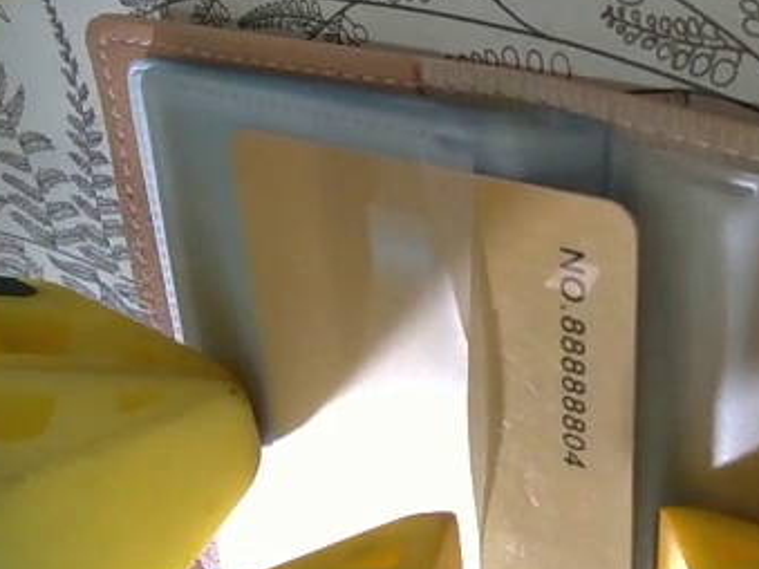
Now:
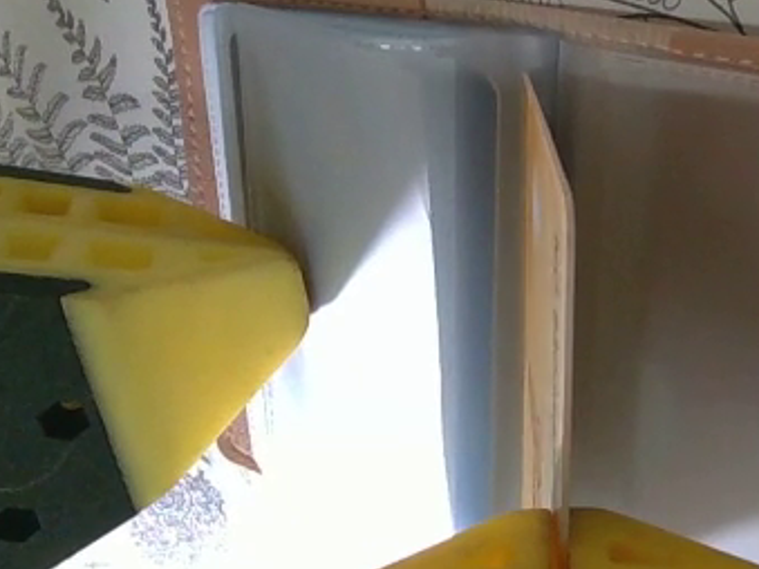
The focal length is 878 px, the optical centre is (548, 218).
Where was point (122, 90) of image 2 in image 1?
[32, 128]
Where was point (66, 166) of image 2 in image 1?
out of view
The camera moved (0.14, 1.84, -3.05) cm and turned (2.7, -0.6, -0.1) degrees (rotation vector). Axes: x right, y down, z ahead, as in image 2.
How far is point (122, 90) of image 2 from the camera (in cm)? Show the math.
In image 1: (32, 128)
Lens distortion: small
Without the rotation = (32, 128) rotated by (-2.7, 0.6, 0.1) degrees = (46, 169)
Parallax in y = 169 - 90 = 79 px
Pixels from centre = 169 - 218 = -49 px
Depth = (focal length × move down - pixels from centre × move ahead) / parallax = (878 × 1.84 - (-49) × (-3.05)) / 79 = (1615.52 - 149.45) / 79 = 1466.07 / 79 = 18.6 cm
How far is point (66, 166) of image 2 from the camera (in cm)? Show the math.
In image 1: out of view, so can't triangulate
Depth ≈ 20.9 cm
